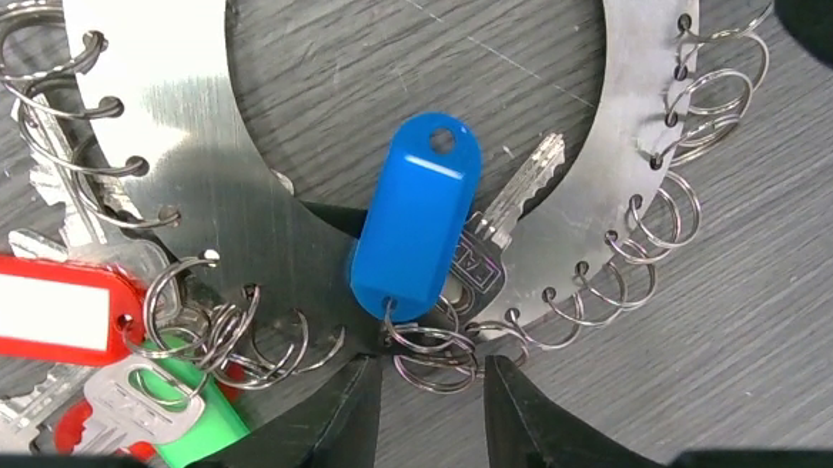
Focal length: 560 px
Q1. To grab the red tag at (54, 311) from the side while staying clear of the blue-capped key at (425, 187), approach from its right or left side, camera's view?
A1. Left.

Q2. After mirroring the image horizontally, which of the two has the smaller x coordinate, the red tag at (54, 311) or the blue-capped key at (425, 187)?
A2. The blue-capped key.

